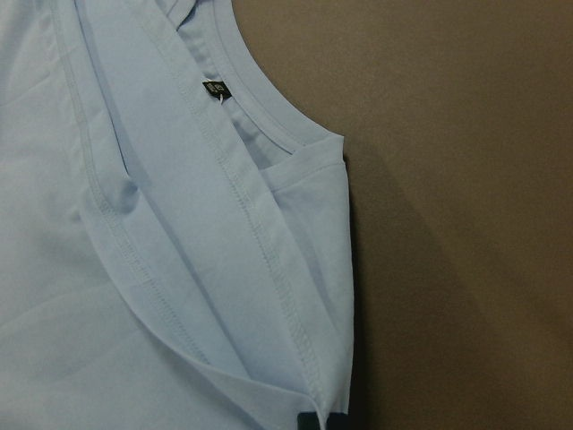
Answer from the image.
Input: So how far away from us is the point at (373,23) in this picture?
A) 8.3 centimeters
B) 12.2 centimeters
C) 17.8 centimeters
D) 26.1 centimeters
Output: D
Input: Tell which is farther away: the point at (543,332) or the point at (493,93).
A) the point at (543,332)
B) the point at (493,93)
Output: B
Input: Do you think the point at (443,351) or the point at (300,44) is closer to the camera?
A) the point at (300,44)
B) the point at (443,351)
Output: B
